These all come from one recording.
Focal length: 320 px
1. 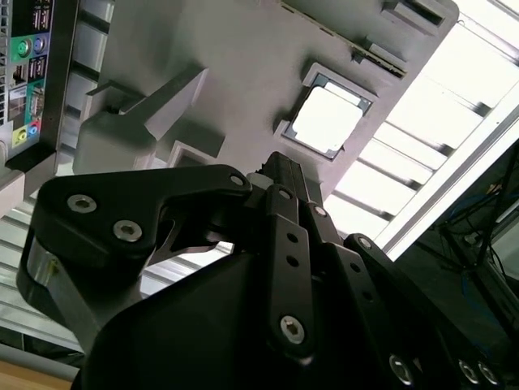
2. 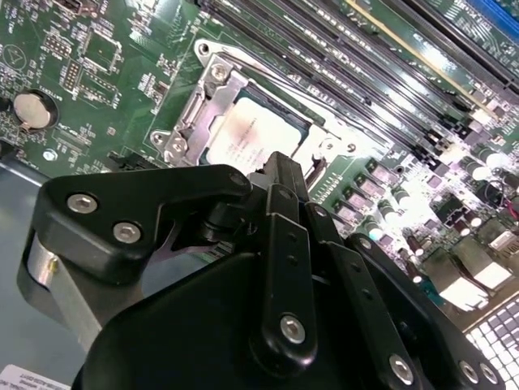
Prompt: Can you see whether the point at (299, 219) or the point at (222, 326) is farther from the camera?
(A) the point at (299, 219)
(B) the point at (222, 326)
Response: A

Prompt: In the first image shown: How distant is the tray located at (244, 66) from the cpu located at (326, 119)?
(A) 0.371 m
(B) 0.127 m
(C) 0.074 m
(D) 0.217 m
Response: C

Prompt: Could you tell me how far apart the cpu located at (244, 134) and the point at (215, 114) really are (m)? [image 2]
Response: 0.018 m

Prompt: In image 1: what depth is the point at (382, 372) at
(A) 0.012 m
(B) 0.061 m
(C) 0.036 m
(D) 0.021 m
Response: B

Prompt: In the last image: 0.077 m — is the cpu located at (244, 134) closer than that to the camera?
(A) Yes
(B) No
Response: B

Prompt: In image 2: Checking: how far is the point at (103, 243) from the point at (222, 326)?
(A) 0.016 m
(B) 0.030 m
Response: B

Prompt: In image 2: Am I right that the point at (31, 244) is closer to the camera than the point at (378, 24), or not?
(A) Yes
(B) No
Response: A

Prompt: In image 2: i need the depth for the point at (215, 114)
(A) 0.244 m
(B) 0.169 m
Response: B

